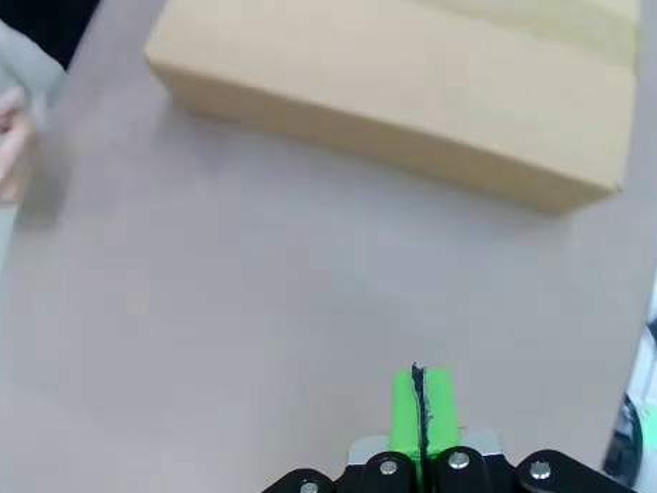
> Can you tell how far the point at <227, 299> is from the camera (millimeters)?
424mm.
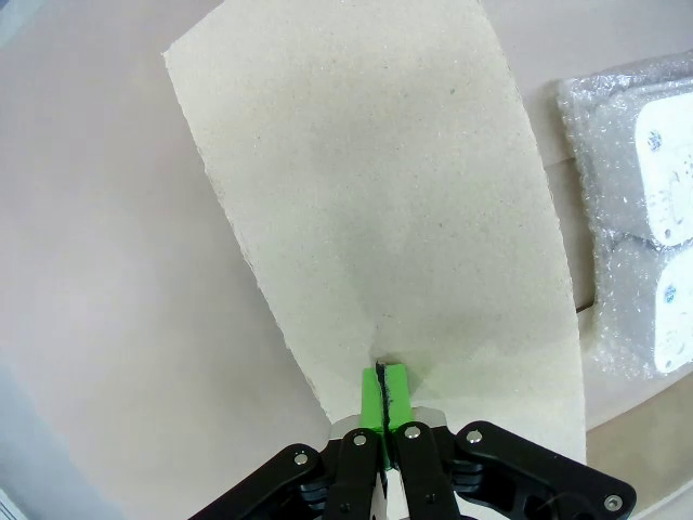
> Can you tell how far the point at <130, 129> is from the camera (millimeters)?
214mm.
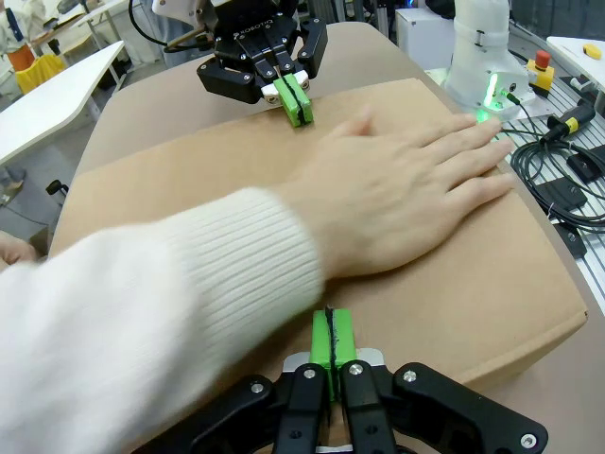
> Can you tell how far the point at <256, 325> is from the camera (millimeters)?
126mm.
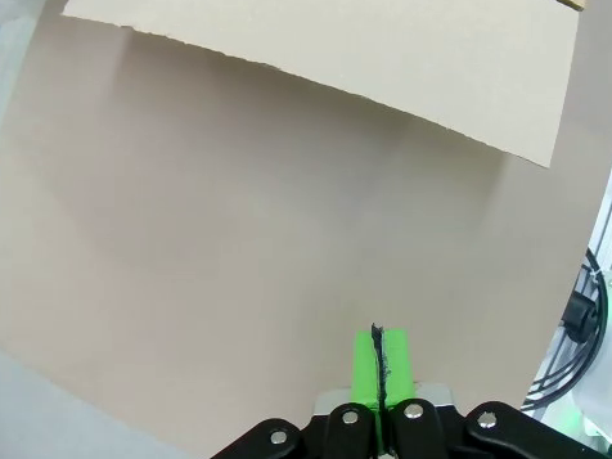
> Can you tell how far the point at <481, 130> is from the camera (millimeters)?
264mm.
